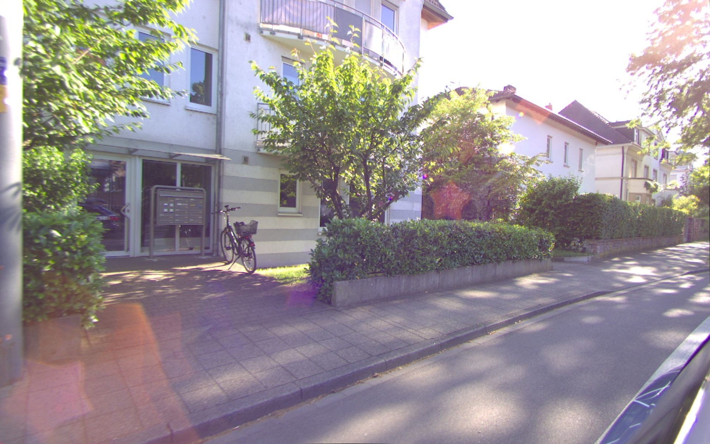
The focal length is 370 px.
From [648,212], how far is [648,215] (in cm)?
14

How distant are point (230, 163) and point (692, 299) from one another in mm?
9972

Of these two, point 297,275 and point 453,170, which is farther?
point 453,170

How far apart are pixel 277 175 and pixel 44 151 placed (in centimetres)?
485

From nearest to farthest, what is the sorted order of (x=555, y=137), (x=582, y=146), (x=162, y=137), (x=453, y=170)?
(x=162, y=137) → (x=453, y=170) → (x=555, y=137) → (x=582, y=146)

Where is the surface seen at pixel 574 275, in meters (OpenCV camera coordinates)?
(5.74, 1.43, 9.43)

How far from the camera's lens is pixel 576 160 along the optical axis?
80.5 feet

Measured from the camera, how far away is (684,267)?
11.8m

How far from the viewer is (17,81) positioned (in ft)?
10.7

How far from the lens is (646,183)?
108ft

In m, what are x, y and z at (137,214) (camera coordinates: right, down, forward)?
(-4.57, -0.06, 7.89)

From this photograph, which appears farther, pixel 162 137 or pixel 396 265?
pixel 162 137

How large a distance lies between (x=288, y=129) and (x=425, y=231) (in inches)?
115

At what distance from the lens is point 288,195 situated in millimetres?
11875

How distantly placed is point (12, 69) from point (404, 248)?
515 centimetres

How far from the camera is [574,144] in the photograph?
24.1m

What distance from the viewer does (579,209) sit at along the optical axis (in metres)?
13.5

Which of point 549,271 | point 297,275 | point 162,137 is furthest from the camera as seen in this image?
point 549,271

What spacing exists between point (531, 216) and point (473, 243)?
8335mm

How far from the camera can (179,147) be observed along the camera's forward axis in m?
8.21

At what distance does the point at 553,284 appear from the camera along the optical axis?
7.97m

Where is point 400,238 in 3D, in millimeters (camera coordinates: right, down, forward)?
(846, 329, 6201)

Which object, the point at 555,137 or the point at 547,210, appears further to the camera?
the point at 555,137
